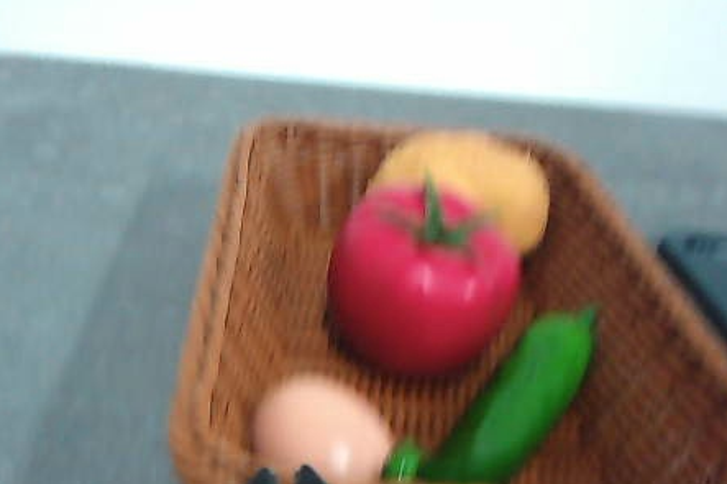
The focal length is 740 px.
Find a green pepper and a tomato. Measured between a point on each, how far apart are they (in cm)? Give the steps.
Green pepper: pixel (534, 384), depth ≈ 28.8 cm
Tomato: pixel (425, 278), depth ≈ 28.2 cm
Difference in the image plane ≈ 5.9 cm
Depth difference = 28.8 − 28.2 = 0.6 cm
Total distance = √(difference in the image plane² + depth difference²) = √(5.9² + 0.6²) = 5.9 cm
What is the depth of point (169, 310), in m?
0.377
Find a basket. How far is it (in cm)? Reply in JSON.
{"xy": [665, 474], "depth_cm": 26.4}
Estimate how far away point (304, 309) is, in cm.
37.2
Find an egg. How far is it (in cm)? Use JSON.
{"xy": [315, 424], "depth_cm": 24.8}
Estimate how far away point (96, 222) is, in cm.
44.7
